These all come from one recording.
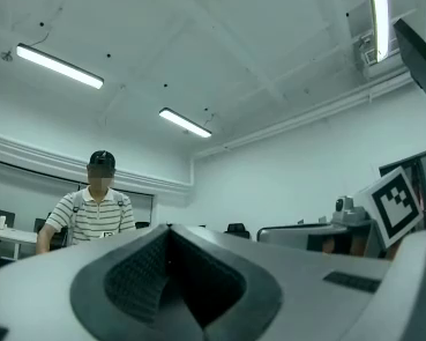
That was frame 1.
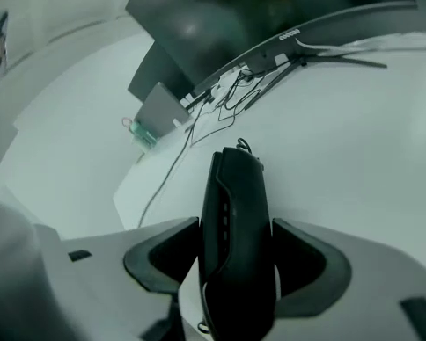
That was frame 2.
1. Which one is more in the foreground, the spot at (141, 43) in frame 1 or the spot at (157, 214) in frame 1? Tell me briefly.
I'd say the spot at (141, 43) in frame 1.
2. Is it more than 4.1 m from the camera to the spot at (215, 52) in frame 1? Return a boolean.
false
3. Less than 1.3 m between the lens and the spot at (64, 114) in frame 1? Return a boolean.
false
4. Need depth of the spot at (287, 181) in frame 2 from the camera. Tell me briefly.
Close to 0.15 m.
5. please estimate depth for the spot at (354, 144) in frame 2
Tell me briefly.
Close to 0.10 m.
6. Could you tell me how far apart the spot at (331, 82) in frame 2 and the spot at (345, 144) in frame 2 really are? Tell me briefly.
0.17 m or so.
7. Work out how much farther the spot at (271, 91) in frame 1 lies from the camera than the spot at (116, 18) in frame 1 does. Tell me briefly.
My estimate is 1.56 m.
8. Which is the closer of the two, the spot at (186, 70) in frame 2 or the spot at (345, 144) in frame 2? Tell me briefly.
It's the spot at (345, 144) in frame 2.
